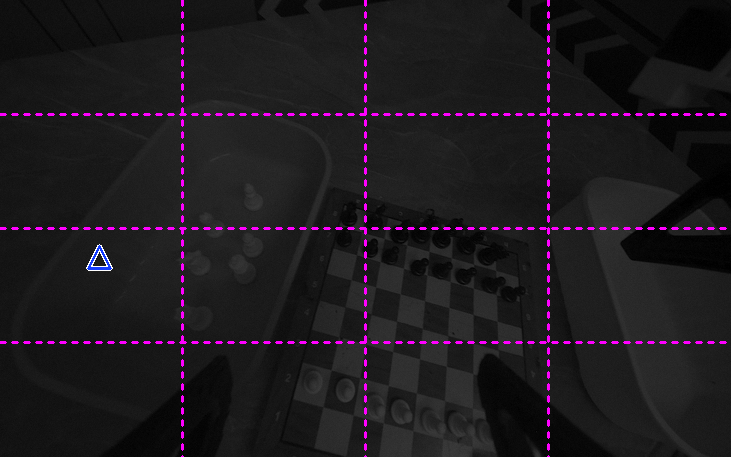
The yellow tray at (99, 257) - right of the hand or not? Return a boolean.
False
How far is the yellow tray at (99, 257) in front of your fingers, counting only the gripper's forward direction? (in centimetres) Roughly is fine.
12 cm
